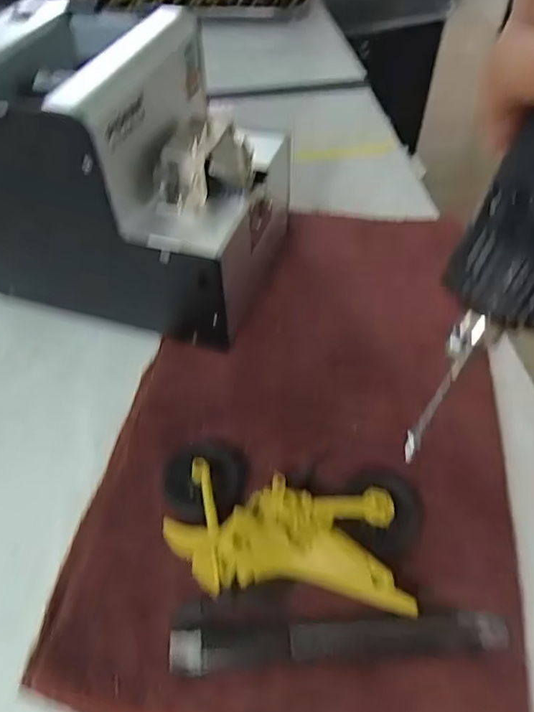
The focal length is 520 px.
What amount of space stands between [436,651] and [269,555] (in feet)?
0.245

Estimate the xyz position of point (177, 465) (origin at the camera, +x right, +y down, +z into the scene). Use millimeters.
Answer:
(-45, 55, 257)

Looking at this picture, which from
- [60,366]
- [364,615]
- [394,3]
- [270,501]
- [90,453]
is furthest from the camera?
[394,3]

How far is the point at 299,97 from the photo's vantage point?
539 mm

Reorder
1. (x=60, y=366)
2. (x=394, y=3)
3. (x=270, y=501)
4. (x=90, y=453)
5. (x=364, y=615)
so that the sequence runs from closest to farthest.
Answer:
1. (x=364, y=615)
2. (x=270, y=501)
3. (x=90, y=453)
4. (x=60, y=366)
5. (x=394, y=3)

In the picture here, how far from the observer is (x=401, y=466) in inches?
10.23

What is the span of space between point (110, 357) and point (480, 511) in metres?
0.221

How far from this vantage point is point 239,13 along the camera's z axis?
0.638m

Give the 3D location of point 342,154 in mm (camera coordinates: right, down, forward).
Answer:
(68, -183, 474)

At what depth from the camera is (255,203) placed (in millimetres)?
290

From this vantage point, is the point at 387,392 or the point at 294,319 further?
the point at 294,319

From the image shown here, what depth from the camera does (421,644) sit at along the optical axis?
21.1cm

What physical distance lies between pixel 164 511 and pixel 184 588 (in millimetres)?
36

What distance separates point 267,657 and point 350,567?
0.049m

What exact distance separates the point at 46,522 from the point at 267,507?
115 millimetres

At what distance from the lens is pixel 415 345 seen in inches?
12.23

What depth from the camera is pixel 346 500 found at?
240 mm

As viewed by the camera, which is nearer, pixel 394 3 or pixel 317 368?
pixel 317 368

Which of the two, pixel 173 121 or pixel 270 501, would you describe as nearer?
pixel 270 501

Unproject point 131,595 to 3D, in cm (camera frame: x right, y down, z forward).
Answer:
(-5.8, 10.1, 21.6)

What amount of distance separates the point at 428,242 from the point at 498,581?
0.223 metres

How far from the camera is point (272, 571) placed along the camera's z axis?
0.222 meters

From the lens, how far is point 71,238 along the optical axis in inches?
13.65
